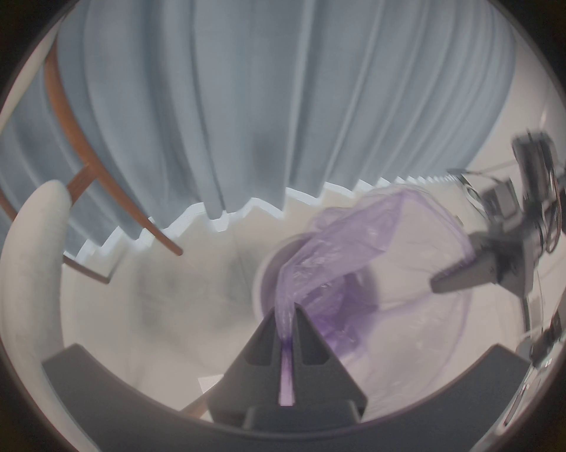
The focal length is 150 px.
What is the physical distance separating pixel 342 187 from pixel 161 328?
35.83 inches

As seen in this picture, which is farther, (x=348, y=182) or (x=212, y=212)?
(x=348, y=182)

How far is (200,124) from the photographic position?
26.2 cm

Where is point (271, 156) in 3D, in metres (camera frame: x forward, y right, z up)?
(0.417, -0.033, 0.203)

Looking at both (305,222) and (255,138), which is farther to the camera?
(305,222)

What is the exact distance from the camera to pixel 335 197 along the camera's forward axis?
0.69m

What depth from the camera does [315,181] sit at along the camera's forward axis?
571 millimetres

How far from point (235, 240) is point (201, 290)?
0.20 meters

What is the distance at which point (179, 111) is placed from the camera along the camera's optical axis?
0.21 m

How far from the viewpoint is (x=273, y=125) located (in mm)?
342

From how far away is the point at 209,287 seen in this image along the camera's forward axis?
41.8cm

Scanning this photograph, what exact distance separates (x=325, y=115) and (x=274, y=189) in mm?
285

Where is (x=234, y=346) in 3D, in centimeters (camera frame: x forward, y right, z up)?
(33.9, -13.2, -32.9)

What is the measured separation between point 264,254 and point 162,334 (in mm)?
413

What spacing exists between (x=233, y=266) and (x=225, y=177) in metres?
0.28

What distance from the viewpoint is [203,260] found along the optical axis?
46.2 centimetres

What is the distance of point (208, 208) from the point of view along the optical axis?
459 millimetres

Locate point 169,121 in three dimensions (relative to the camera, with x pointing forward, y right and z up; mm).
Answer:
(274, -279, 259)

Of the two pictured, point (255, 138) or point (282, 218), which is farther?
point (282, 218)

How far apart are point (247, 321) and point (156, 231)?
0.35 m

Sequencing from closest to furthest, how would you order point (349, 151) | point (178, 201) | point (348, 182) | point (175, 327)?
point (175, 327), point (178, 201), point (349, 151), point (348, 182)

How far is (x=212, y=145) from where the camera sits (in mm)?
314

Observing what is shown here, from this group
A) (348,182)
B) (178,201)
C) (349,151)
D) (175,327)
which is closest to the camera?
(175,327)
